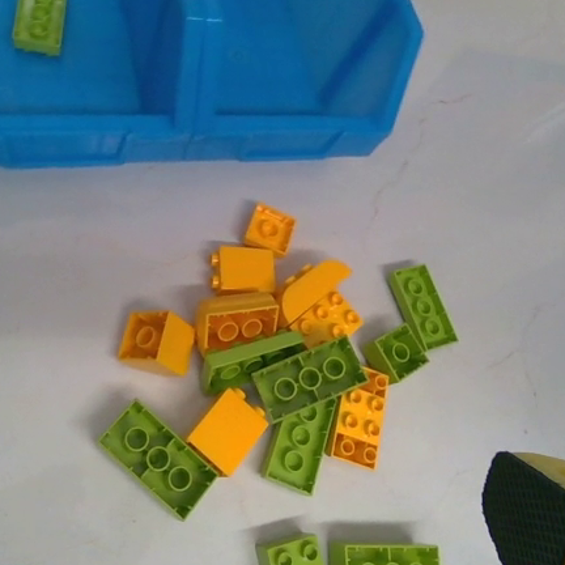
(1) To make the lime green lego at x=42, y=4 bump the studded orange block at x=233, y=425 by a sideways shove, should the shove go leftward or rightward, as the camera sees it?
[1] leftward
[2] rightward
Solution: 2
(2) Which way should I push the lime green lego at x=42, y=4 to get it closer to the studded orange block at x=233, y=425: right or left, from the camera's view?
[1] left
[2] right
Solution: 2
